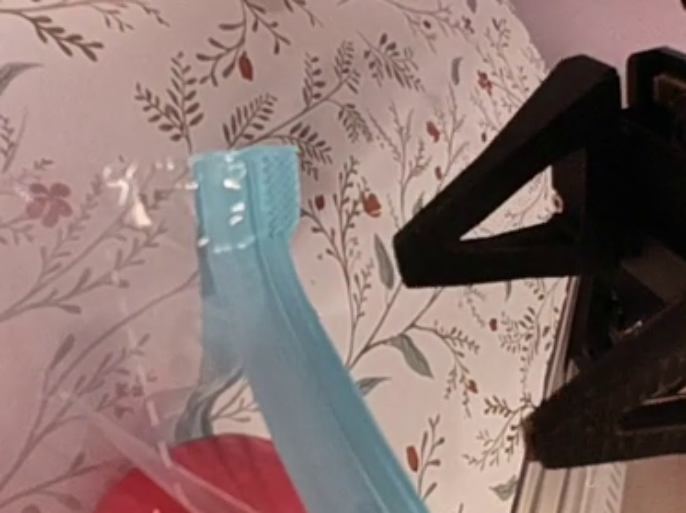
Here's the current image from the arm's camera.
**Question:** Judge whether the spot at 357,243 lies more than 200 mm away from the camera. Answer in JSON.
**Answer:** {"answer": true}

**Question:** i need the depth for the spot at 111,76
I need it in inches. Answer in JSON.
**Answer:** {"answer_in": 7.4}

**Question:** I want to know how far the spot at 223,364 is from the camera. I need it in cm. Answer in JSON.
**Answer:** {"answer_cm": 19.1}

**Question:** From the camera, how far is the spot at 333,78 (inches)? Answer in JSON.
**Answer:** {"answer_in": 10.8}

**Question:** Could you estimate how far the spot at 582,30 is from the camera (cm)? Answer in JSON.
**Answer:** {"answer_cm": 53.7}

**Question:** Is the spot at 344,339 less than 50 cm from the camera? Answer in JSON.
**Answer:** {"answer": true}

